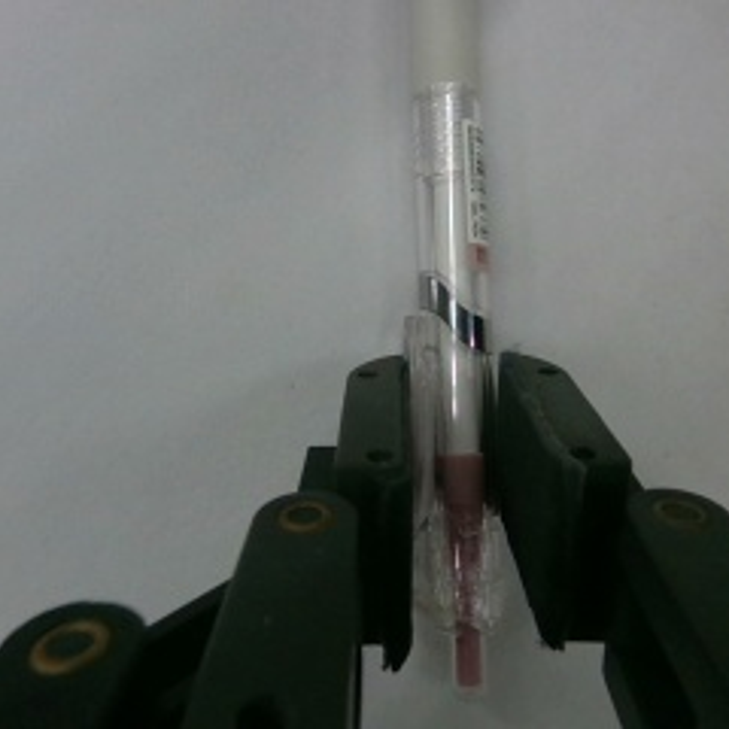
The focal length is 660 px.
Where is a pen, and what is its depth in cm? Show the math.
Location: (448, 356)
Opposite edges: (408, 347), (487, 345)
Span in the image = √((487 - 408)² + (347 - 345)²) = 79 px
True span ≈ 1.1 cm
Depth = focal length · true span / span in the image = 660 · 1.1 / 79 = 9.2 cm
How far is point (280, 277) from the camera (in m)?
0.115
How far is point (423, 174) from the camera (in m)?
0.095
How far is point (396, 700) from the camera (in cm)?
9.6
